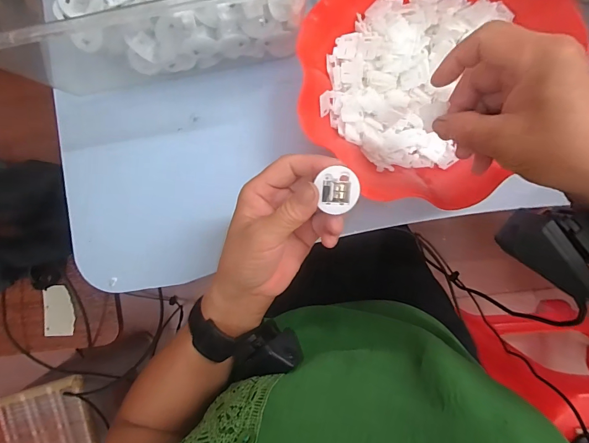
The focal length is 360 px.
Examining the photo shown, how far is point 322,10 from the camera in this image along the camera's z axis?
332mm

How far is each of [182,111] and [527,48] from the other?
1.022 feet

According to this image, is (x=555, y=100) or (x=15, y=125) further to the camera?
(x=15, y=125)

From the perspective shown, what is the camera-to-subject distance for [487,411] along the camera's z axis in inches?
9.72

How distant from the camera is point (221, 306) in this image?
285 millimetres

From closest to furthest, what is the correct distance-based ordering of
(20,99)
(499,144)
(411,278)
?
1. (499,144)
2. (411,278)
3. (20,99)

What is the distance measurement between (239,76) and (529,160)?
0.942ft

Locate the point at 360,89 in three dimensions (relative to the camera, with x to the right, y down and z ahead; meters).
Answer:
(0.062, -0.123, 0.349)

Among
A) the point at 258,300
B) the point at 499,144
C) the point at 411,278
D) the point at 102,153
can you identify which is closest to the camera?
the point at 499,144

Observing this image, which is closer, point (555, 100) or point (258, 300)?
point (555, 100)

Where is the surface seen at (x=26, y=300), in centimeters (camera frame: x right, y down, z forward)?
(-46.0, 13.6, 58.3)

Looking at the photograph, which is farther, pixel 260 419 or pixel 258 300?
pixel 258 300

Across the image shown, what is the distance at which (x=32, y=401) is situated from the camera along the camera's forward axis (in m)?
0.790

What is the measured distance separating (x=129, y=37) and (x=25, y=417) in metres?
0.918

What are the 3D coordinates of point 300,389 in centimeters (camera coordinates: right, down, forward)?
(0.4, 13.1, 27.2)

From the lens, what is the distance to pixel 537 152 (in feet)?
0.704

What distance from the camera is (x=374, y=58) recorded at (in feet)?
1.149

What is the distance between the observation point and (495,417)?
0.241m

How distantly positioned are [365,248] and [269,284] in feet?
0.928

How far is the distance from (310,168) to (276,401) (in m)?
0.172

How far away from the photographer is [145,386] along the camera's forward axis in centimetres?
32.6

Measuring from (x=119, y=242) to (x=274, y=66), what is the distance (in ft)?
0.847

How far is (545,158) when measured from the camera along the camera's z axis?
0.214 meters
